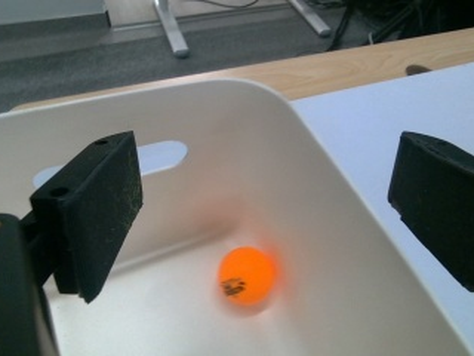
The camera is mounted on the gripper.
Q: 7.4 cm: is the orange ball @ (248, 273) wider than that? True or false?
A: false
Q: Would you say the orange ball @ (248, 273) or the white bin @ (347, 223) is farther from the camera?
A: the orange ball
